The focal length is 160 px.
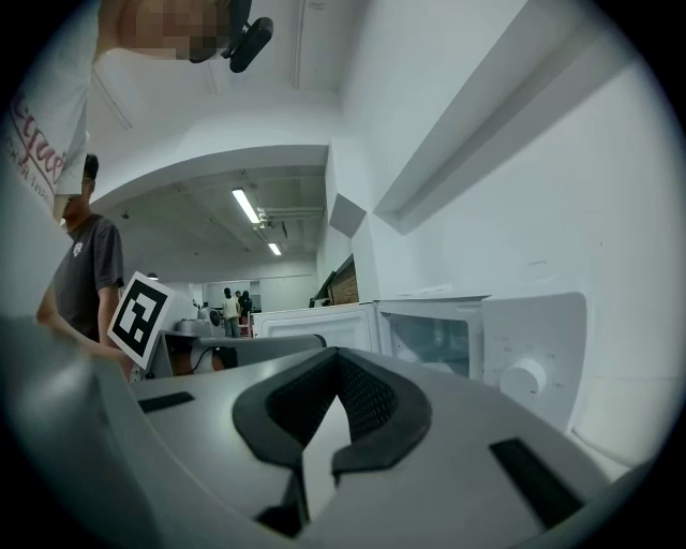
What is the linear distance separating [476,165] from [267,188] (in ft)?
11.18

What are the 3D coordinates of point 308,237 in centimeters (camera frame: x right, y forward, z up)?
(-107.5, 514.9, 103.0)

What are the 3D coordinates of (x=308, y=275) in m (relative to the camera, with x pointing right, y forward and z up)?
(-1.102, 5.323, -0.199)

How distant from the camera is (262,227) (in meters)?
3.76

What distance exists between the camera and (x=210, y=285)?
475.0 centimetres

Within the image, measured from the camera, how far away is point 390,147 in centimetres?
60.7

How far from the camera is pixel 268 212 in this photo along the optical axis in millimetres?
3119

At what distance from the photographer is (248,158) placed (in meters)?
1.03

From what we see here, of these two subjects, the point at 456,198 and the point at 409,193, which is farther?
the point at 409,193

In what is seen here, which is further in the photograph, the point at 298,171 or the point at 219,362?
the point at 298,171

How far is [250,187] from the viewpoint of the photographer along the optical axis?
2.53m

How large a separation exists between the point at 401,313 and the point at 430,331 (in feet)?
0.86

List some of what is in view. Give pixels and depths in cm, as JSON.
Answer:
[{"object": "microwave", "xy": [472, 338], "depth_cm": 16.5}]

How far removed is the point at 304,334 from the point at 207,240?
617.9cm

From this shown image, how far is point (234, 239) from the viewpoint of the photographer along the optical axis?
16.074ft

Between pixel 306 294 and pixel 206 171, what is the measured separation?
4525 millimetres

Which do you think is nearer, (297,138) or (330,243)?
(297,138)

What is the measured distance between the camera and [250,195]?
281.3cm
